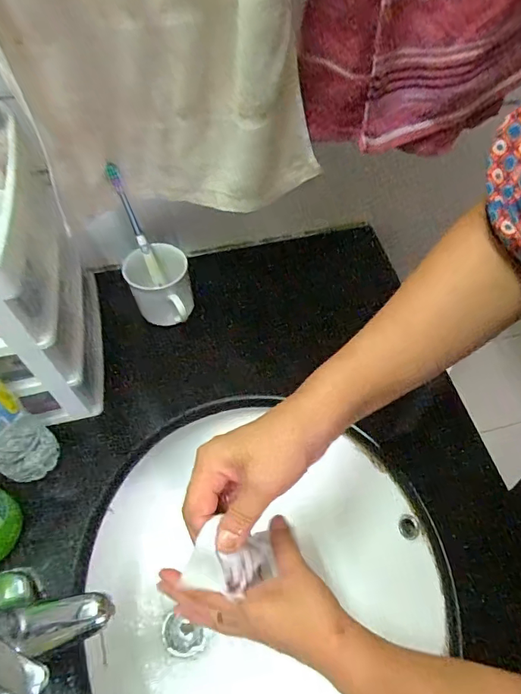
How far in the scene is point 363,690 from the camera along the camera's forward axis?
0.927 feet

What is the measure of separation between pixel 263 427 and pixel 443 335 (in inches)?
5.96

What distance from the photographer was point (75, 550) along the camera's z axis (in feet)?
1.547

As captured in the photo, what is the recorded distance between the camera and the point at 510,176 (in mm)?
325

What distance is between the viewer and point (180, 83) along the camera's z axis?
460mm

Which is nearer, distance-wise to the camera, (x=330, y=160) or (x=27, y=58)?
(x=27, y=58)

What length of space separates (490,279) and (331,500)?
14.47 inches

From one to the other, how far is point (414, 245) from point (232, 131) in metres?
0.415

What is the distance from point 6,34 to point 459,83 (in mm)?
378

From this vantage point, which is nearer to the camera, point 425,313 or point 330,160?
point 425,313

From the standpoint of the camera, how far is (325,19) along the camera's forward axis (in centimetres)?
43.1

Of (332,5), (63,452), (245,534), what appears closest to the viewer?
(245,534)

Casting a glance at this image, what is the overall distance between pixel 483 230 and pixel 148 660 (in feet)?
1.870

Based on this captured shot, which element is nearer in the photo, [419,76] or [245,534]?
[245,534]

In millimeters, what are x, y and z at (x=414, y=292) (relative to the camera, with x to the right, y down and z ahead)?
(114, -38, 346)

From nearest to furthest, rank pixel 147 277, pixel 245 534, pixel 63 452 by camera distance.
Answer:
pixel 245 534, pixel 63 452, pixel 147 277

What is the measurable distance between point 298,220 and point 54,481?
49.2 cm

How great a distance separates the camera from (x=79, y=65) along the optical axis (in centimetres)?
45.0

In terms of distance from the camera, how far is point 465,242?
34.6cm

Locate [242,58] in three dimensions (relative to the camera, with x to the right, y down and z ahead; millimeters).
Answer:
(-12, -217, 392)

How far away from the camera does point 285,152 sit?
48.8 cm

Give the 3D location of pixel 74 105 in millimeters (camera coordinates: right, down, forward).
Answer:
(-171, -219, 477)

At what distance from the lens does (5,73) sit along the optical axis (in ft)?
1.408
